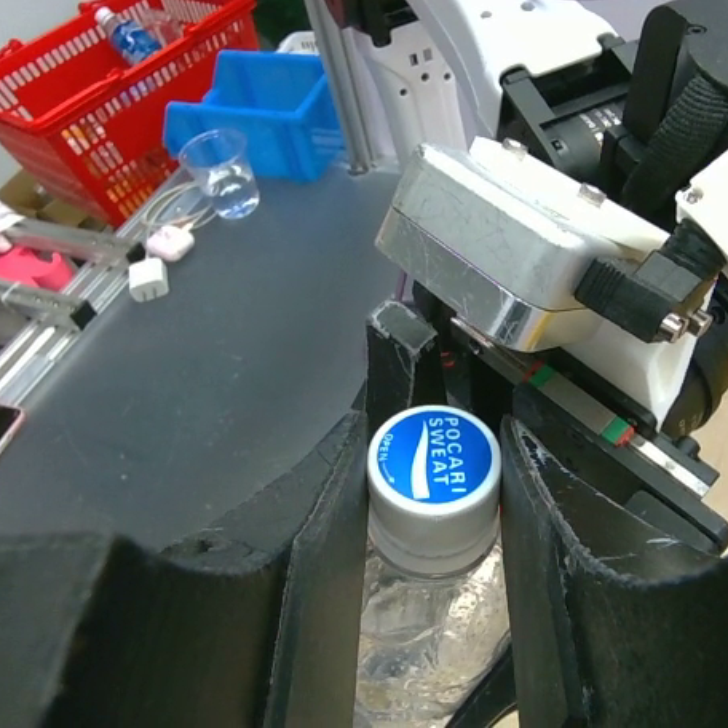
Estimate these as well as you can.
Which side edge of the image is the white plug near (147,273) not close to, right or left?

Right.

In a re-render with exponential distance fog, which would show stronger contrast, the white plug or the cap near (435,457)?

The cap.

Suppose the cap near (435,457) is moved to where the white plug now sits. Which way does it go in the image, left or right?

Left.

